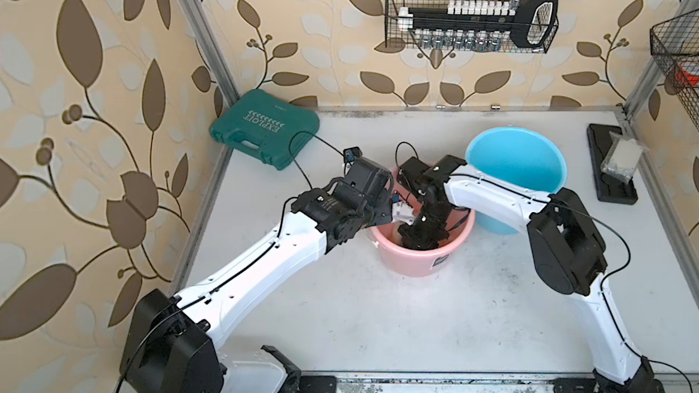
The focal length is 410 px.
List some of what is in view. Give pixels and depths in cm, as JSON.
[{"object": "black socket set holder", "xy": [530, 20], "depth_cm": 85.3}, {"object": "green plastic tool case", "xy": [270, 124], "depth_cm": 112.3}, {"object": "black tray with plastic bag", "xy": [616, 157], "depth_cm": 104.0}]
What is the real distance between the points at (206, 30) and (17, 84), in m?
0.510
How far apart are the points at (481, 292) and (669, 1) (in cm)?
82.4
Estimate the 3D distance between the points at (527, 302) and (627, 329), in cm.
25.8
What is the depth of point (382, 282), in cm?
89.0
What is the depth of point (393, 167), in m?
0.812
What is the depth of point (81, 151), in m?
0.683
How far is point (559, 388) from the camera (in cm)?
75.9
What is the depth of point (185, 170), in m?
1.002
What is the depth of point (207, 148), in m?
1.095
